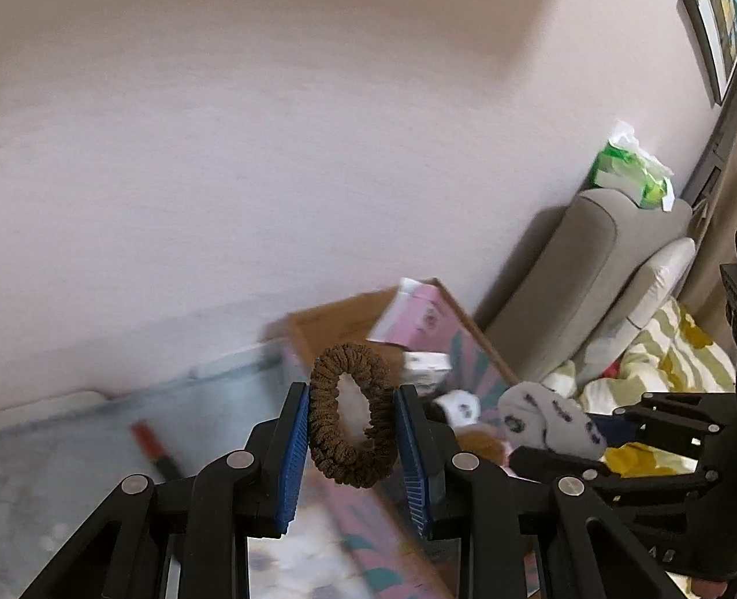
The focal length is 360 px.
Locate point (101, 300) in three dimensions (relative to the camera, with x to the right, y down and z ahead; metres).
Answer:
(-0.213, -0.003, 0.226)

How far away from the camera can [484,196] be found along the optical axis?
40.6 centimetres

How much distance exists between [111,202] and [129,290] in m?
0.083

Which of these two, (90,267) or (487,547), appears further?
(90,267)

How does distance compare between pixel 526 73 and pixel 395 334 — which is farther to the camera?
pixel 395 334

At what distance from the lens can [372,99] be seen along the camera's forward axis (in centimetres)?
24.4

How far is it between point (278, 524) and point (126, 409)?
0.356m

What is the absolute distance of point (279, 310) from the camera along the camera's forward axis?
1.201 feet

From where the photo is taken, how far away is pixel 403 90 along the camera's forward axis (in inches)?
9.85

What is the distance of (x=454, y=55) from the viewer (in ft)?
0.788

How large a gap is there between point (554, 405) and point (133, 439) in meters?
0.379

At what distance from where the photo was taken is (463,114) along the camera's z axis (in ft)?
0.975

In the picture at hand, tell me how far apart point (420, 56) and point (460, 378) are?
0.313 meters

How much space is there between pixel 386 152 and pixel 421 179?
0.058 m

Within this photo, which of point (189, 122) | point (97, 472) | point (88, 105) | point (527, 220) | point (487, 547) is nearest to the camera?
point (487, 547)

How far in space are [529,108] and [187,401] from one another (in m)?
0.506

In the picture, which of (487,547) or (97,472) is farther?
(97,472)

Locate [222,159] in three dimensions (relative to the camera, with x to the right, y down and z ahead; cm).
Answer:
(-10.1, -10.1, 22.2)

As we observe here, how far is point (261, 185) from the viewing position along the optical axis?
0.257 m

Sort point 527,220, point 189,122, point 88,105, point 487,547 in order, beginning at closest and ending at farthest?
point 487,547
point 88,105
point 189,122
point 527,220

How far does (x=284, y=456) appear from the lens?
0.080 meters

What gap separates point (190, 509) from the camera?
0.056m

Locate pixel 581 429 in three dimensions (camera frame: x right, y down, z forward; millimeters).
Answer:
(102, 59, 139)
